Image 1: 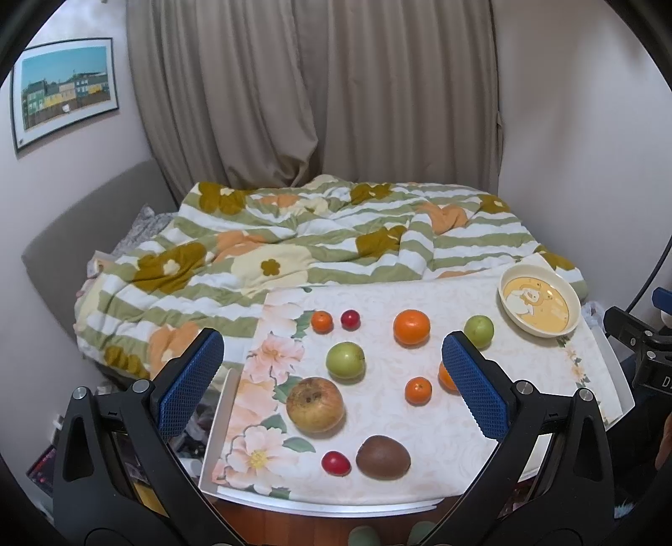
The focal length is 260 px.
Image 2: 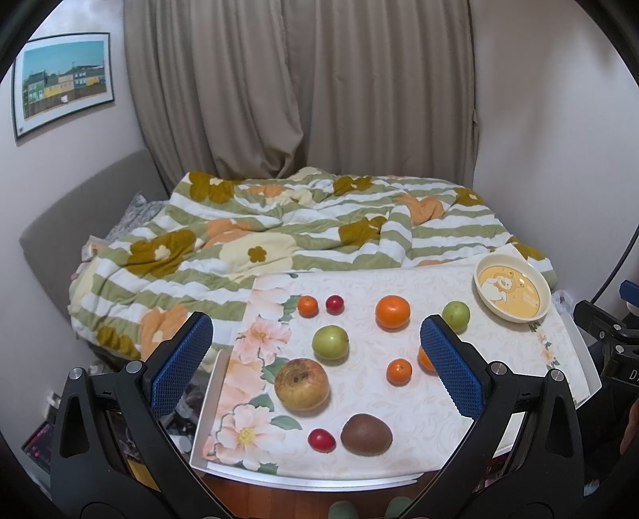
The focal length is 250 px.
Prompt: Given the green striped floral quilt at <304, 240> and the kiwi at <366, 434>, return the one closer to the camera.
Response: the kiwi

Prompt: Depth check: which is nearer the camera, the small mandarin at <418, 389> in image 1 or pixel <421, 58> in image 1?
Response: the small mandarin at <418, 389> in image 1

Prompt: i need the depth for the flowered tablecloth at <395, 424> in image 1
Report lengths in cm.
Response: approx. 28.0 centimeters

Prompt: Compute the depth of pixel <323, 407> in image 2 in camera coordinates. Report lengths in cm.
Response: approx. 28.4 centimeters

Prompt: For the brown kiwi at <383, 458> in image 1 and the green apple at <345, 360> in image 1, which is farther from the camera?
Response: the green apple

